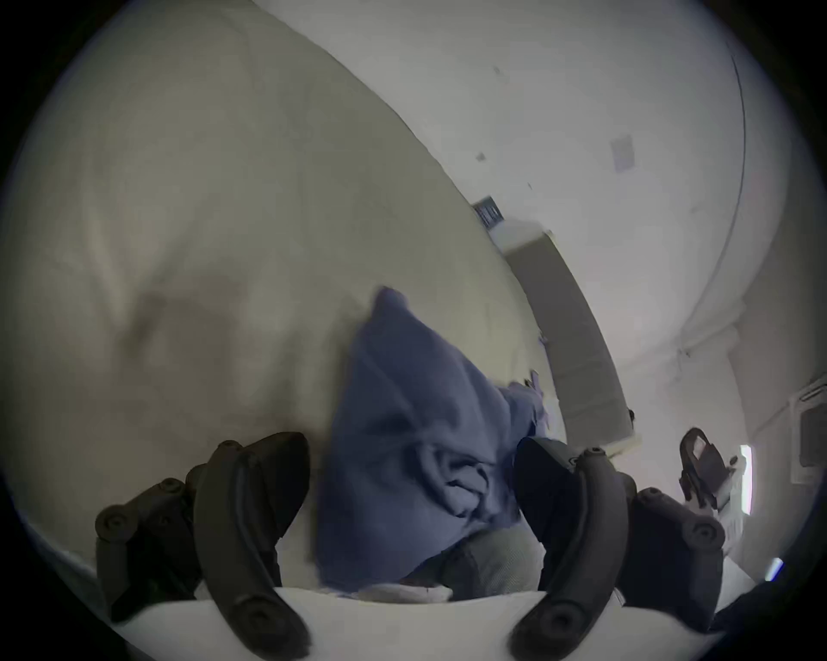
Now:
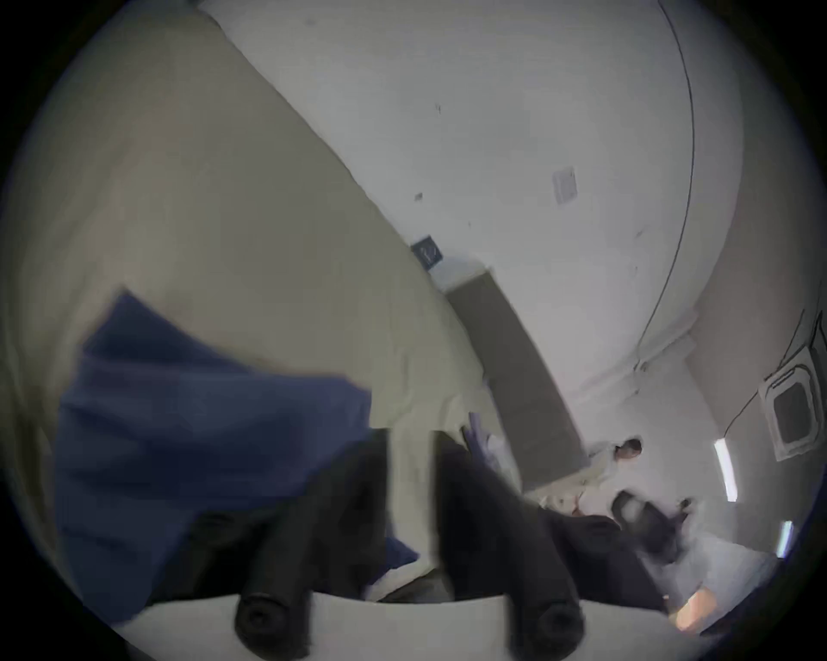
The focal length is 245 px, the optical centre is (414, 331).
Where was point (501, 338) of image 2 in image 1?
[559, 301]
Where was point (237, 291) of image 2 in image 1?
[368, 229]
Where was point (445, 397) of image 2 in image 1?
[514, 350]
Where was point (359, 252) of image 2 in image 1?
[439, 207]
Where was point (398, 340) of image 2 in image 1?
[479, 291]
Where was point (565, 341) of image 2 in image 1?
[616, 313]
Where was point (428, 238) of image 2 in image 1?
[489, 198]
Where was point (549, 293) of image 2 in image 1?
[604, 262]
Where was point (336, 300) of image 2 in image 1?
[434, 248]
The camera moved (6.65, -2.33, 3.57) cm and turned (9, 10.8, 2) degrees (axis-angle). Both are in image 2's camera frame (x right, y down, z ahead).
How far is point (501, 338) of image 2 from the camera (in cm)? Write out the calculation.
Same point in image 1: (559, 301)
Lens distortion: too large to triangulate
Estimated depth ~ 108.6 cm
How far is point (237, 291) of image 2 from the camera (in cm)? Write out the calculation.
Same point in image 1: (368, 229)
Lens distortion: too large to triangulate
Estimated depth ~ 17.3 cm
